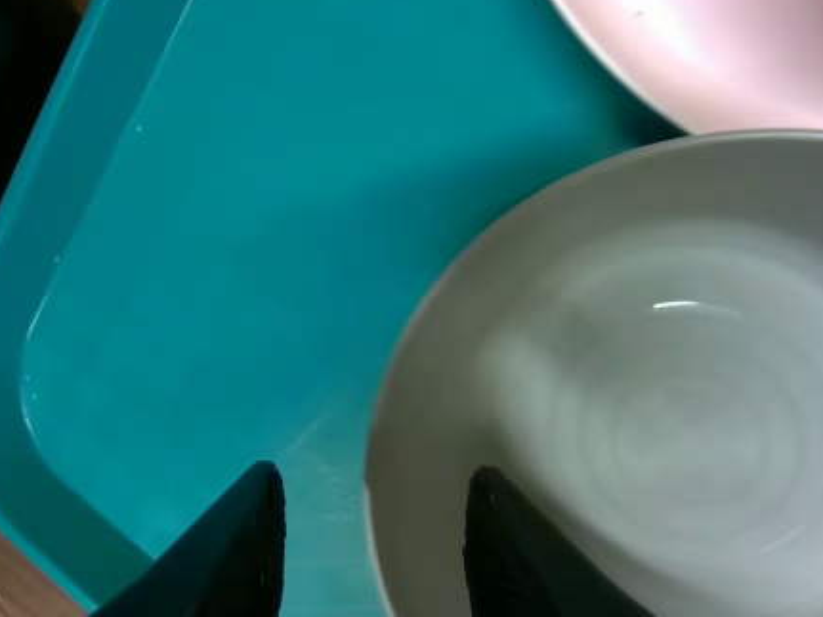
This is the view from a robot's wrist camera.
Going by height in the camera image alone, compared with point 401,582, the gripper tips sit higher.
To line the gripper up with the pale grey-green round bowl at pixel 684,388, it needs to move 66 mm to the right.
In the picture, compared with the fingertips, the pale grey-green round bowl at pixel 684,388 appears higher.
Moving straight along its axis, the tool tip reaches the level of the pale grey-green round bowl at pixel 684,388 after 38 mm.
